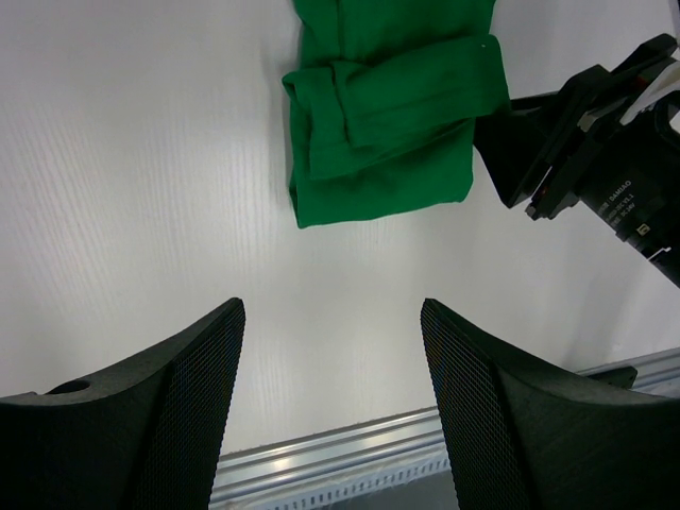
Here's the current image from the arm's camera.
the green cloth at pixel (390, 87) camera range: 11 in
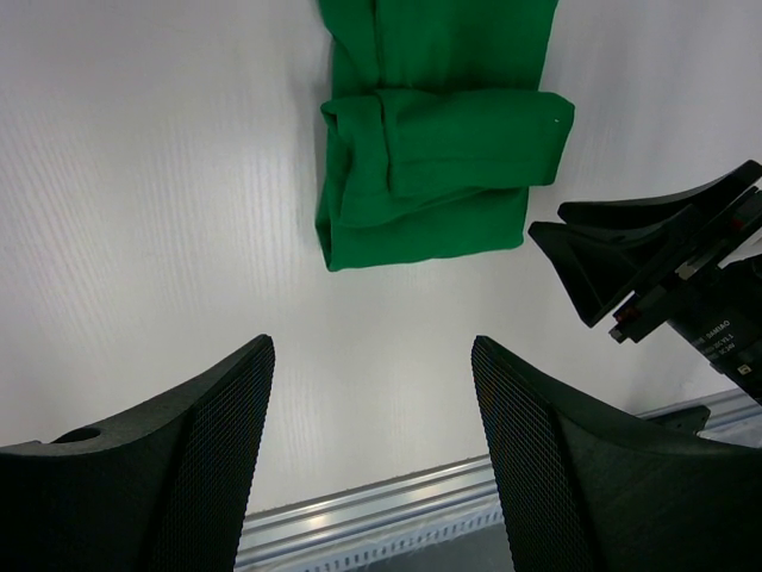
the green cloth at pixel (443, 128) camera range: 11 in
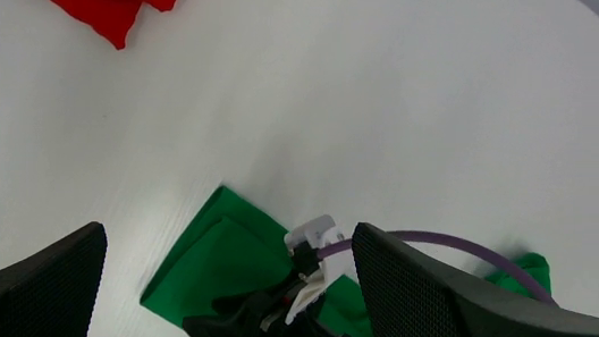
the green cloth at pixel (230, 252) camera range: 19 in
